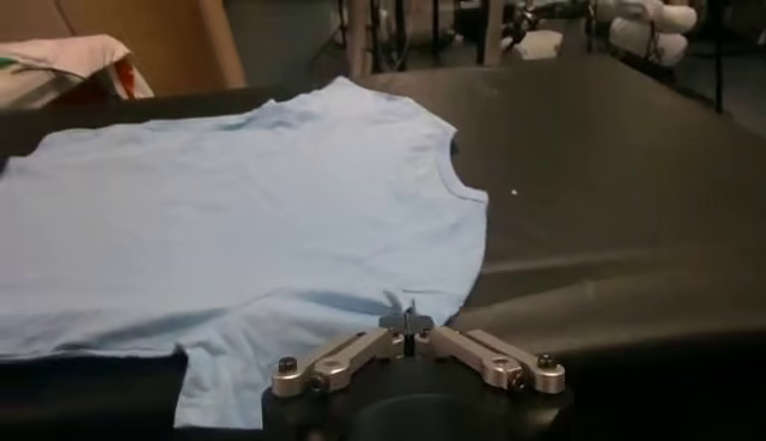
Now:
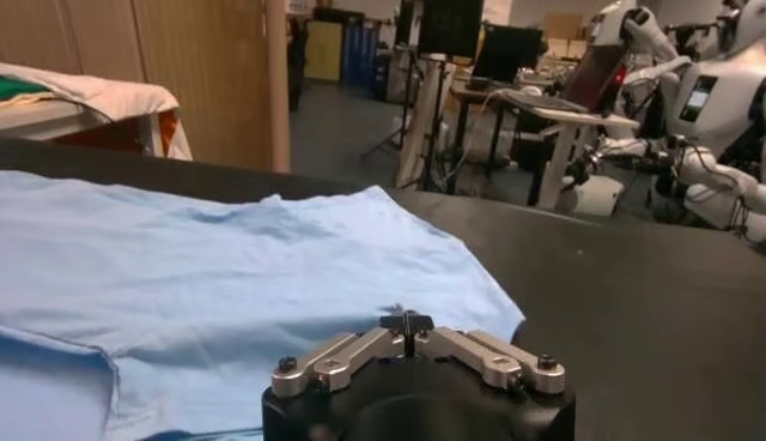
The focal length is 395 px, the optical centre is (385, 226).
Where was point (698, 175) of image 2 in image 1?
[613, 9]
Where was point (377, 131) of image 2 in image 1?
[318, 32]
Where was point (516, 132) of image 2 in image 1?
[455, 3]
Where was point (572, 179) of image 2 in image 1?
[511, 39]
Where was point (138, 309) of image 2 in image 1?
[224, 180]
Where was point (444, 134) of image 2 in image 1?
[385, 22]
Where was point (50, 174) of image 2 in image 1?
[93, 125]
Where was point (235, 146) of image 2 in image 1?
[185, 82]
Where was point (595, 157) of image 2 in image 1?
[528, 13]
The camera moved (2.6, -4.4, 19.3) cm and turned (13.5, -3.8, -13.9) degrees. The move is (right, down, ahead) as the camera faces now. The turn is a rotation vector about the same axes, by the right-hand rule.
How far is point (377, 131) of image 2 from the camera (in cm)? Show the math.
Same point in image 1: (318, 32)
Lens distortion: small
Without the rotation = (318, 32) rotated by (-13.5, 3.8, 13.9) degrees = (382, 131)
Shift in x = 382 - 377 = 5 px, too small to triangulate
Estimated depth ≈ 429.1 cm
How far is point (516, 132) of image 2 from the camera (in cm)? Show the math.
Same point in image 1: (455, 3)
Lens distortion: small
Without the rotation = (455, 3) rotated by (-13.5, 3.8, 13.9) degrees = (512, 133)
Shift in x = 512 - 516 = -4 px, too small to triangulate
Estimated depth ≈ 370.3 cm
